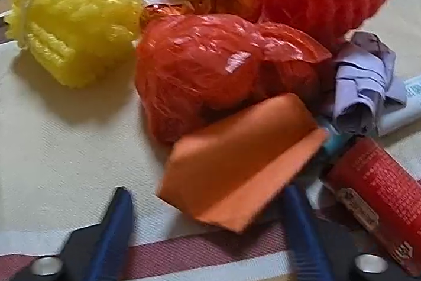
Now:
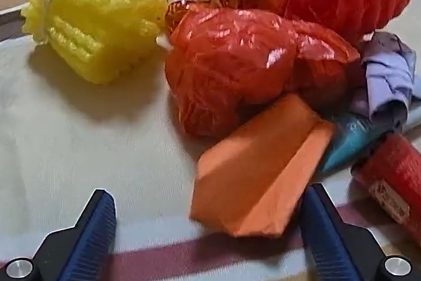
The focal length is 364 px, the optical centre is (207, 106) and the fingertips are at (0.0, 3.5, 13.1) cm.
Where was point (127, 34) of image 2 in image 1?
[97, 39]
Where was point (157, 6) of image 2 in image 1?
[130, 11]
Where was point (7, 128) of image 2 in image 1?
out of view
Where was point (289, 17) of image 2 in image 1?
[261, 19]
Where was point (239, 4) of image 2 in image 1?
[211, 7]
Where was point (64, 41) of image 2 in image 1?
[40, 47]
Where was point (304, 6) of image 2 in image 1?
[277, 7]
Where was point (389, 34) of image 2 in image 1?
[369, 34]
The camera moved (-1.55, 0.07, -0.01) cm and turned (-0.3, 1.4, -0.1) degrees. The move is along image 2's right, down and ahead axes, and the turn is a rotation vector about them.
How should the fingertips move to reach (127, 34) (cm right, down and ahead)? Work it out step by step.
Match in image 1: (97, 39)
Lens distortion: small
Corrected for the turn = (97, 39) rotated by (0.3, -1.4, 0.1) degrees = (87, 36)
Parallax in x = 87 - 127 = -40 px
Pixels from centre = 87 - 207 = -120 px
Depth = (focal length · move right - pixels from centre · move ahead) / parallax = (364 · (-1.55) - (-120) · (-0.01)) / (-40) = (-564.2 - 1.2) / (-40) = -565.4 / (-40) = 14.1 cm
Right of the camera ≈ -3.2 cm
Down from the camera ≈ -2.9 cm
Offset = (right, down, depth) - fingertips = (-3.2, -2.9, 14.1) - (0.0, 3.5, 13.1) = (-3.2, -6.4, 1.0) cm
Between the fingers? no
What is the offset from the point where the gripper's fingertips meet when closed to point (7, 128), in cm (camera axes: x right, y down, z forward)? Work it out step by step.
Match in image 1: out of view, so can't triangulate
Estimated depth ≈ 14.4 cm
Right of the camera ≈ -8.9 cm
Down from the camera ≈ 1.0 cm
Offset = (right, down, depth) - fingertips = (-8.9, 1.0, 14.4) - (0.0, 3.5, 13.1) = (-8.9, -2.5, 1.3) cm
Between the fingers? no
